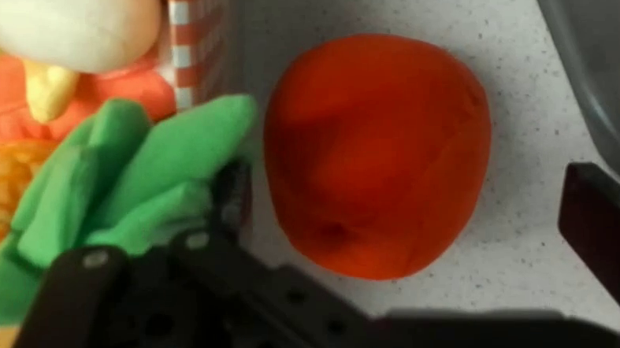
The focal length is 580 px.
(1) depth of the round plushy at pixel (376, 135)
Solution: Roughly 6.4in.
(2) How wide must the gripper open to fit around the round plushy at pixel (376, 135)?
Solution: About 2.8in, judging by the image.
